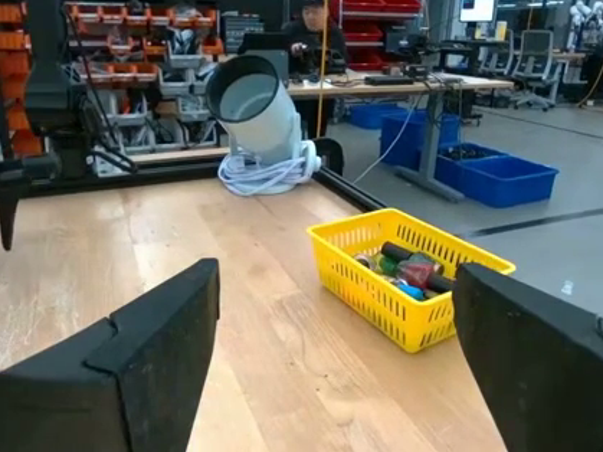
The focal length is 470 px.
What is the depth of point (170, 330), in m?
0.074
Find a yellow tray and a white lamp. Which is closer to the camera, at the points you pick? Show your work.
Yellow tray: pixel (418, 323), depth ≈ 34.2 cm
White lamp: pixel (271, 161), depth ≈ 69.8 cm
Depths: 34.2 < 69.8
Closer to the camera: yellow tray
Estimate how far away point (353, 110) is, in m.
3.890
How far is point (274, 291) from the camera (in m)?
0.441
